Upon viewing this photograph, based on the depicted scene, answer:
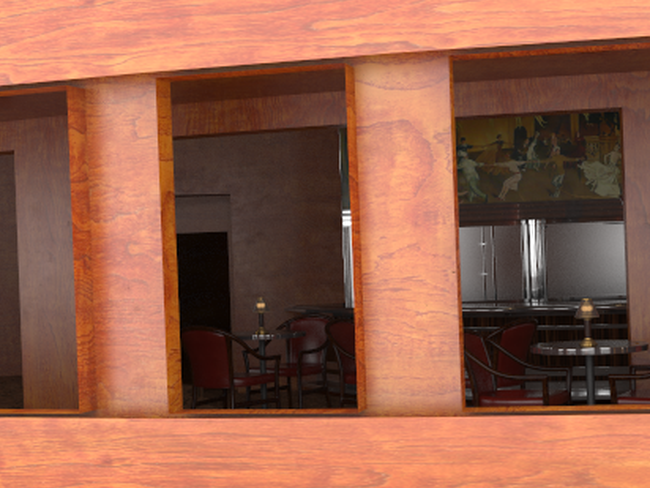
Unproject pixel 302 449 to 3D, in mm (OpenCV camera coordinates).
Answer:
(-94, 844, 5747)

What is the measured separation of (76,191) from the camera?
242 inches

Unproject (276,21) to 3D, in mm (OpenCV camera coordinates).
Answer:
(-199, -916, 5768)

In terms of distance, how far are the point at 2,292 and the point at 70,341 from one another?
7.19 m

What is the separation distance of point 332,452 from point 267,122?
3347 millimetres

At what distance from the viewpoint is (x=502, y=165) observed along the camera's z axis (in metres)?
17.6

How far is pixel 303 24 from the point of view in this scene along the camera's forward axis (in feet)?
18.8

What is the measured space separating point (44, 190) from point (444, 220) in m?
4.22

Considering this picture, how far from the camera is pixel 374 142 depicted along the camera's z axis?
5.88 meters

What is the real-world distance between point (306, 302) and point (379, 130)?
11489mm

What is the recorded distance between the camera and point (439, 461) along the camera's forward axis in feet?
18.4

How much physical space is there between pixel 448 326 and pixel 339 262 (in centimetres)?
1164

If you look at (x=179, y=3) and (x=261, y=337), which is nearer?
(x=179, y=3)

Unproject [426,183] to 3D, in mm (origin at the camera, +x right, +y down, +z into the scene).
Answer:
(423, -250, 5834)

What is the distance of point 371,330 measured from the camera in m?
5.89

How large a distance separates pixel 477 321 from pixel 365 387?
9.28 meters

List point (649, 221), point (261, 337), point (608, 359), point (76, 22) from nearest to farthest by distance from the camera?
point (76, 22) → point (649, 221) → point (261, 337) → point (608, 359)

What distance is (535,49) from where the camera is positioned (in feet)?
18.3

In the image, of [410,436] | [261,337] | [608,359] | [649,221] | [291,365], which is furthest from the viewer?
[608,359]

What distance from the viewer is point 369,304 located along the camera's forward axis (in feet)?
19.3

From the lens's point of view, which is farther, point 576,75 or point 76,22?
point 576,75

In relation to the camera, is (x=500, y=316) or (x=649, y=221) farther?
(x=500, y=316)

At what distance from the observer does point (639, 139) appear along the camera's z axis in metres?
8.08
